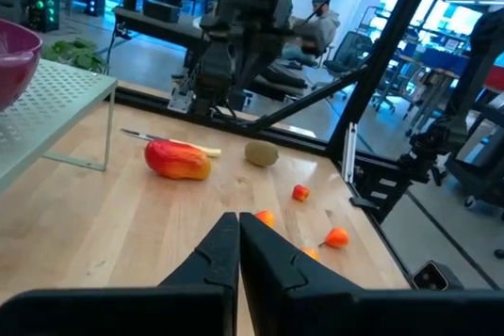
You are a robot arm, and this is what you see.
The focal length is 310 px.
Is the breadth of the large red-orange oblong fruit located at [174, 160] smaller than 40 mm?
No

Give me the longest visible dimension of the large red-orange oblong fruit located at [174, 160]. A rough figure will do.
About 115 mm

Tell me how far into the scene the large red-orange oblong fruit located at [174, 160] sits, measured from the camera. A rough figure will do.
About 503 mm

